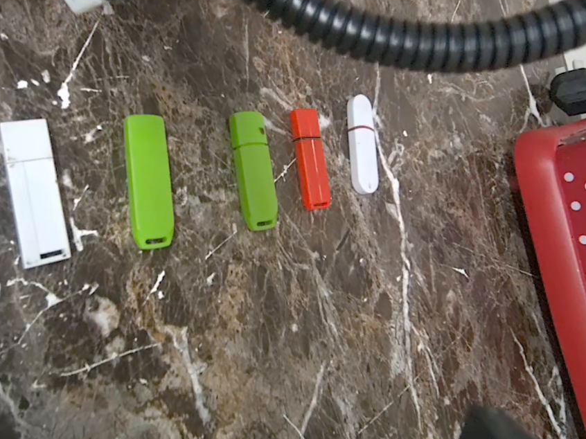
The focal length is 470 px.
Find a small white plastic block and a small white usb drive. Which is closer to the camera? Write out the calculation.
Small white plastic block: pixel (357, 110), depth ≈ 29.7 cm
Small white usb drive: pixel (29, 156), depth ≈ 19.1 cm
Compare the depths: 19.1 < 29.7
Closer: small white usb drive
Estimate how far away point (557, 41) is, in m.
0.086
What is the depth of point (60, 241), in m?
0.191
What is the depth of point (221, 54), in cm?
25.9
